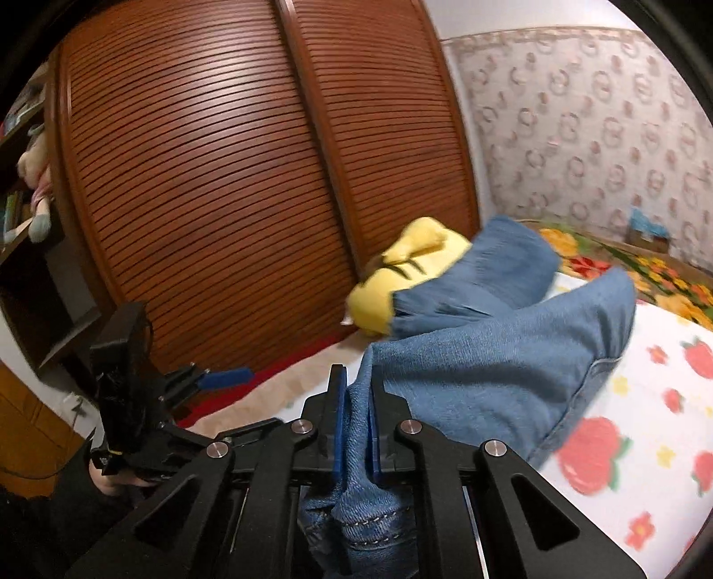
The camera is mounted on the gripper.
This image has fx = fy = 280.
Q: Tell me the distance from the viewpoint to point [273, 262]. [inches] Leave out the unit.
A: 28.8
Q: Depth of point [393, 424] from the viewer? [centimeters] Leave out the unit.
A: 8.8
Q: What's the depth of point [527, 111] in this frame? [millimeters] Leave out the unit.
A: 1388
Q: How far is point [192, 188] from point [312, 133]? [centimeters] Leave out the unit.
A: 37.0
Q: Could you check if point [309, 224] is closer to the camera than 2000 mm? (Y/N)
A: Y
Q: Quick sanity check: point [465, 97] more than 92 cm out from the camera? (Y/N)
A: Y
